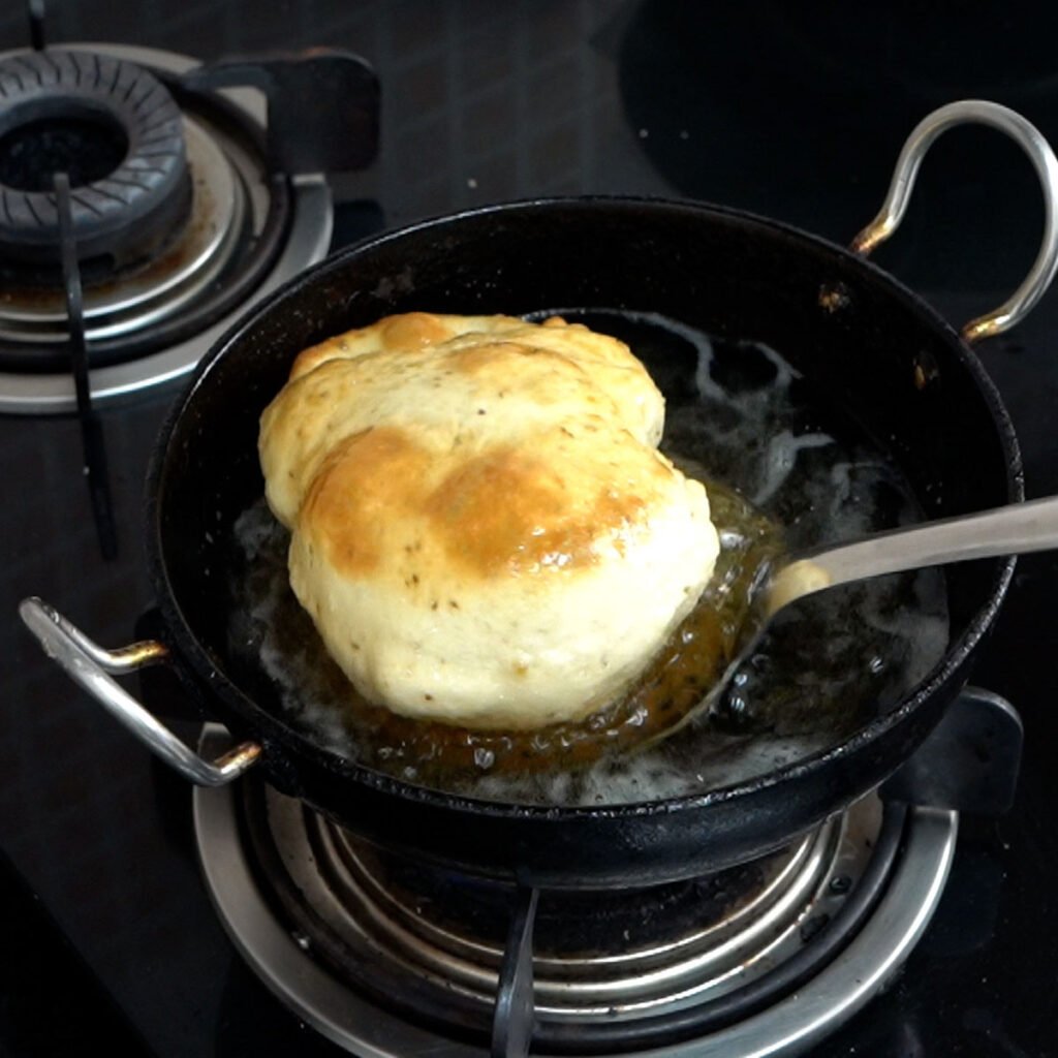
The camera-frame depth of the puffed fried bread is 71 cm.
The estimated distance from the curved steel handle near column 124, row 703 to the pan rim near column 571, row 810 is 12 cm.
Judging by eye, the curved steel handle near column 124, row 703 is 66 cm from the camera.
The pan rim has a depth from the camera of 66 cm.
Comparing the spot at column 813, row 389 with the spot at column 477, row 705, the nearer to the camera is the spot at column 477, row 705.
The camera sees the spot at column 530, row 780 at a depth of 74 cm.
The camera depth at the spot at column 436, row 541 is 71 cm.
